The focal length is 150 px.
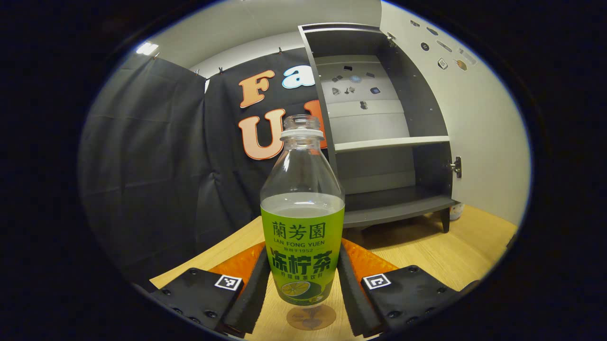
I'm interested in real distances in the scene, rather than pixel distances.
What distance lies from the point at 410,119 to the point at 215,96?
1238 millimetres

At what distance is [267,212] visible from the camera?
95mm

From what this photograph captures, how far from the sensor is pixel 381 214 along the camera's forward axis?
0.32 meters

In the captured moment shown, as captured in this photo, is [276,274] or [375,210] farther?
[375,210]

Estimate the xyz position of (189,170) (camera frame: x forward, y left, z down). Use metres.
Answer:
(0.722, 0.675, -0.012)

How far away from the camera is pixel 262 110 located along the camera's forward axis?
80.7 centimetres

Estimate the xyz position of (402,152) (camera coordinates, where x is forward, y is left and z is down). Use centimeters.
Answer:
(50.4, -39.9, -8.7)

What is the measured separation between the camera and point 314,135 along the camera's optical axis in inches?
4.33

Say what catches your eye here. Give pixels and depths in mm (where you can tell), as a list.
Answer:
- open door [478, 123]
- round brown coaster [310, 318]
- dark grey cabinet [384, 142]: 301 mm
- wooden table [427, 251]
- metal hinge [456, 167]
- clear bottle [303, 222]

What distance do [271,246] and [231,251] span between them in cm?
49.5

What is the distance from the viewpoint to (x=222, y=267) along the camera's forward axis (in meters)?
0.08

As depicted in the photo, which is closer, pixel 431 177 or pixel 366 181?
pixel 431 177

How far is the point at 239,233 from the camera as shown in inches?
23.84

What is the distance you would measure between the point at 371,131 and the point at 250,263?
2.087 ft

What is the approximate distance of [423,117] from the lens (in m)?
0.38

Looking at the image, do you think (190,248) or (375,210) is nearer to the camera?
(375,210)

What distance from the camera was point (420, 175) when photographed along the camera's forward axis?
456 mm

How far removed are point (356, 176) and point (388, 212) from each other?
0.829ft
